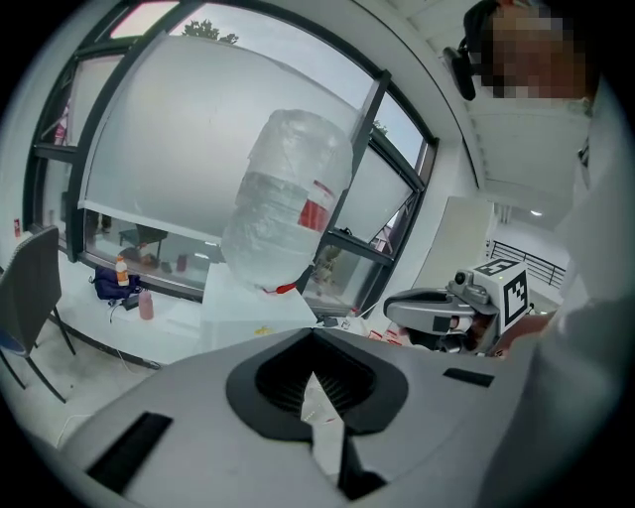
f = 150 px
The spot at pixel (383, 325) lies at roughly 132.7 cm from the camera.
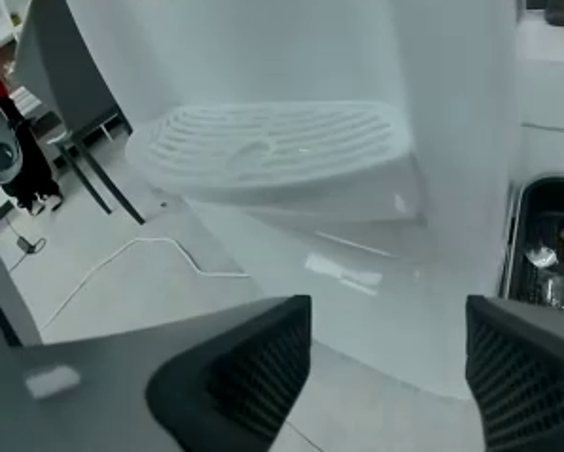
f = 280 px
The spot at pixel (347, 156) lies at roughly 8.8 cm from the camera.
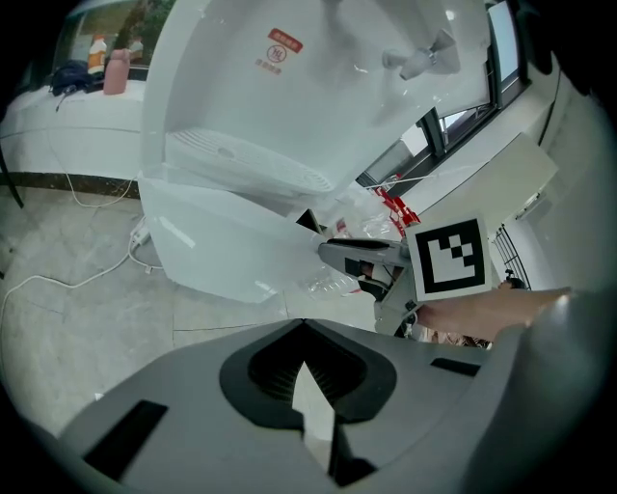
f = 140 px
The spot at pixel (412, 173) lies at roughly 104.4 cm from the camera.
